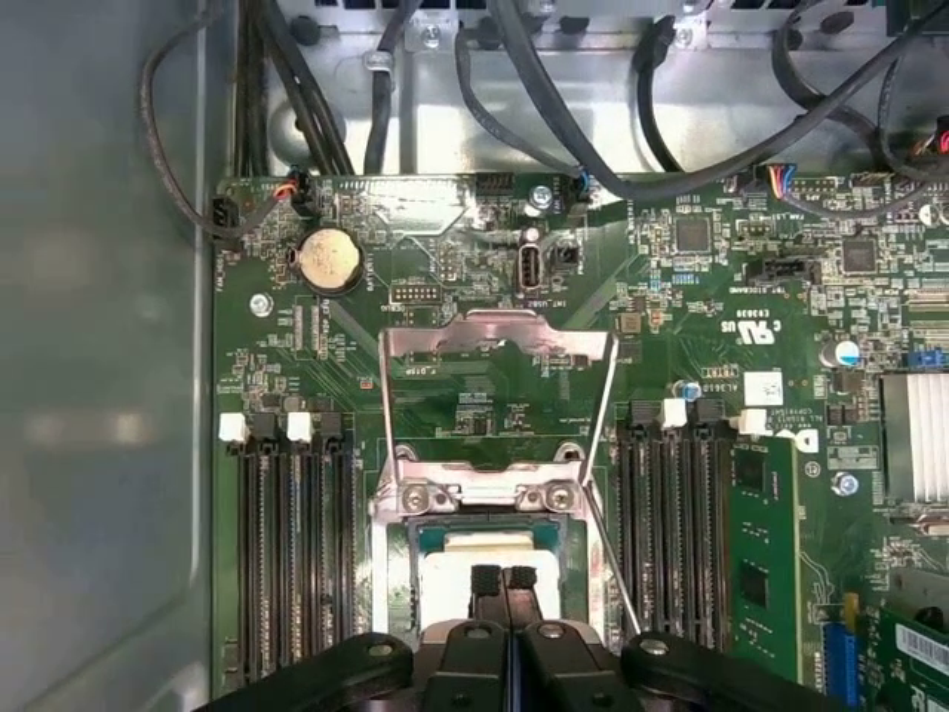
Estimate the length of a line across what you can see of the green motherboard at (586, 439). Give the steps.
True span ≈ 22.0 cm
Opposite edges: (219, 435), (916, 443)
Span in pixels = √((916 − 219)² + (443 − 435)²) = 697 px
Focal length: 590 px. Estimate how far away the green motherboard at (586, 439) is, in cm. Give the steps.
Depth = focal length × true span / span in pixels = 590 × 22.0 / 697 = 18.6 cm
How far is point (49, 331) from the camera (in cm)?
12.1
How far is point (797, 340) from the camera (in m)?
0.199
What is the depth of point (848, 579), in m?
0.195
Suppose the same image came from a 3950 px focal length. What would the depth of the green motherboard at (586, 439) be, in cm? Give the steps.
Depth = focal length × true span / span in pixels = 3950 × 22.0 / 697 = 124.7 cm
